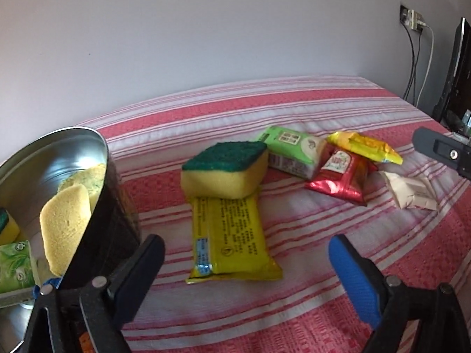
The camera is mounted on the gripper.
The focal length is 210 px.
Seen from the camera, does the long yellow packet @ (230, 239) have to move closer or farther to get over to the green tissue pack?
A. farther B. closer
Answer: A
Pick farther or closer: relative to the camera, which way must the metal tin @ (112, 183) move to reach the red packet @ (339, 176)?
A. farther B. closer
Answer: A
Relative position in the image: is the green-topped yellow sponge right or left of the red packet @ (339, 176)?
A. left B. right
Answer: A
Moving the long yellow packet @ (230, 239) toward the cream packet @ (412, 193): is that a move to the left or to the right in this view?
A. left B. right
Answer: B
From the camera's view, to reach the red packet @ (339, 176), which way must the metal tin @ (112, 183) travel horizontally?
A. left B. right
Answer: B
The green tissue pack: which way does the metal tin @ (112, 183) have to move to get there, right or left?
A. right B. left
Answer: A
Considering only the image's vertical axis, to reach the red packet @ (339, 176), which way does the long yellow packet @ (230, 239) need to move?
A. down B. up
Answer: B
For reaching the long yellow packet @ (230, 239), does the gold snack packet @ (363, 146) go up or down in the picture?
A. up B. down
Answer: B
